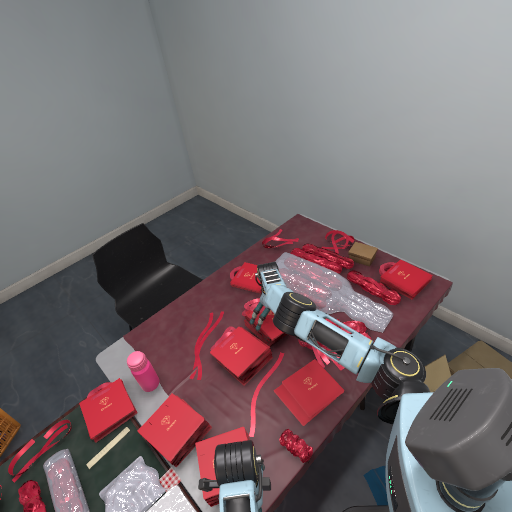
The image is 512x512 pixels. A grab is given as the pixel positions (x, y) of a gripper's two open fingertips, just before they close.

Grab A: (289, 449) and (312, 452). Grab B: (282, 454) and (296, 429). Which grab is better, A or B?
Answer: B

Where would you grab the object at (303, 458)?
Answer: [[288, 457], [302, 437]]

